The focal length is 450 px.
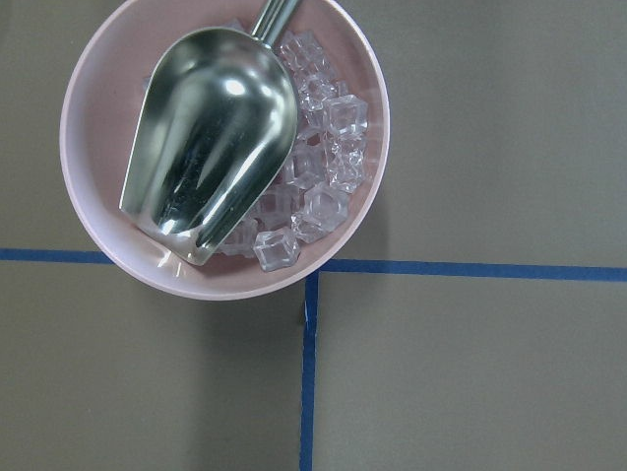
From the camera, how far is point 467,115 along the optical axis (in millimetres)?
345

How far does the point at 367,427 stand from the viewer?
0.345 m

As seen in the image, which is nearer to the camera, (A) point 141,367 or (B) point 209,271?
(B) point 209,271

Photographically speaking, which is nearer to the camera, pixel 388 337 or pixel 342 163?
pixel 342 163

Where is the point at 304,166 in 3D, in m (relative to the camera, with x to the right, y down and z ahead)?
(-0.006, -0.047, 0.308)

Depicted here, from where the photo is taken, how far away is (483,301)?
339 millimetres

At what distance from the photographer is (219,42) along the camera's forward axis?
257 mm

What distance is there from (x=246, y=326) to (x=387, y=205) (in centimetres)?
14.5

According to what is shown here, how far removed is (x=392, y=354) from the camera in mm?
345

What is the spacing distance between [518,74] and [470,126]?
2.08 inches

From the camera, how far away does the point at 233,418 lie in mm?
356

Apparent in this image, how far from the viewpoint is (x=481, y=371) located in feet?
1.106

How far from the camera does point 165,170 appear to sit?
0.922 feet

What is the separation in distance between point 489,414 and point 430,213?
0.155 m

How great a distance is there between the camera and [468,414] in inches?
13.27

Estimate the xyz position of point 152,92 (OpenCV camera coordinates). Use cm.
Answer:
(-9.7, -8.6, 27.5)

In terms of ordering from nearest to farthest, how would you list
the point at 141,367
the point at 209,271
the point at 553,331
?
the point at 209,271
the point at 553,331
the point at 141,367

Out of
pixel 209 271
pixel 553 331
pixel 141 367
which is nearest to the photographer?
pixel 209 271

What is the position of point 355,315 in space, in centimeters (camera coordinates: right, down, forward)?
(3.2, 6.2, 34.9)

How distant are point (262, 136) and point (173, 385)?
0.218m

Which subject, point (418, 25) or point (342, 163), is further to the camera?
point (418, 25)

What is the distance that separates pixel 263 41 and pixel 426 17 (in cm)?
16.0

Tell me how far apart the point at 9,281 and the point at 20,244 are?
0.032 metres
